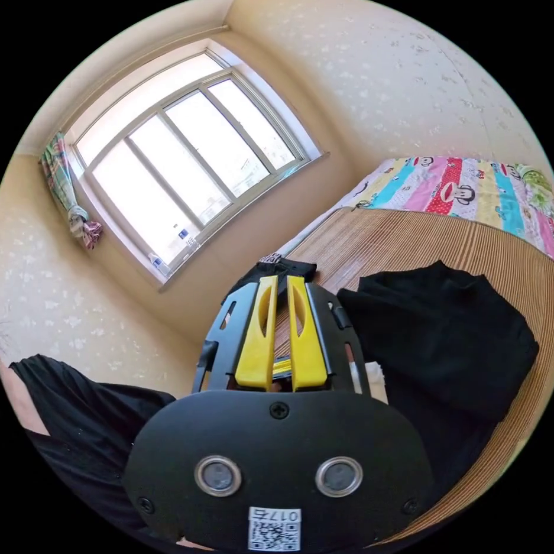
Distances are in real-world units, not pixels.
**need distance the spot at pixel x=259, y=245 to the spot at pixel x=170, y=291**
The spot at pixel x=259, y=245 and the spot at pixel x=170, y=291 are 88 centimetres apart.

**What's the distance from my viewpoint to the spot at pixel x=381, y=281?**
The distance between the lens and the spot at pixel x=381, y=281 is 43 centimetres.

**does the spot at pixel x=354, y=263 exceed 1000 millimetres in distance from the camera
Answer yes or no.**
no

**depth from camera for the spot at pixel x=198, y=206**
Looking through the camera, the spot at pixel x=198, y=206 is about 129 centimetres away.

